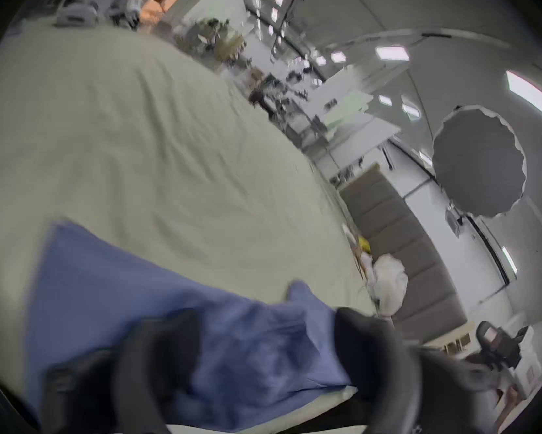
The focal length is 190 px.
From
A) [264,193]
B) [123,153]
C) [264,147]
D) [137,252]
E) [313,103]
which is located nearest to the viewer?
[137,252]

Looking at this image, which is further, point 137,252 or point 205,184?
point 205,184

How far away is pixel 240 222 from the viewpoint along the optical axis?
25.9cm

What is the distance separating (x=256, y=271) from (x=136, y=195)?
166 millimetres

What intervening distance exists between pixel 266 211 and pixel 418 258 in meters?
0.829

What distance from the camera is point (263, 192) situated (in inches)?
14.51

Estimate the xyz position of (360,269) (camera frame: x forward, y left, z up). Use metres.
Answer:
(0.668, -0.361, -0.205)

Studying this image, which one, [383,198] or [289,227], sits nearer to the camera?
[289,227]

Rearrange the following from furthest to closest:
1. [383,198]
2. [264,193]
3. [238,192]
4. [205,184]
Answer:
[383,198] → [264,193] → [238,192] → [205,184]

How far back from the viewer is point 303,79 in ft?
10.710

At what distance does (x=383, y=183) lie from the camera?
1.054 meters

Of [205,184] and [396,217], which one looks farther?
[396,217]

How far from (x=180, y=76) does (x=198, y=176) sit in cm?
42.2

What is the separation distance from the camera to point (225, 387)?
9.6 cm

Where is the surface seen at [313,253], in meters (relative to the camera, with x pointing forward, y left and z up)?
(0.393, -0.092, -0.079)

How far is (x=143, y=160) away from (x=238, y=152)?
0.774 feet

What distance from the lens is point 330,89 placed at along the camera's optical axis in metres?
4.815

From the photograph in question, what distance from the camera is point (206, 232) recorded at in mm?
201

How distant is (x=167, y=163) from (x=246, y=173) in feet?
0.570

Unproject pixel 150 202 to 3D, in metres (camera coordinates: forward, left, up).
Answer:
(0.160, 0.121, 0.016)

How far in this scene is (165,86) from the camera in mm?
301

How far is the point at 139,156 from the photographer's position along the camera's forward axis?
0.567 feet

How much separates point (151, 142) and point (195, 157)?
73 mm
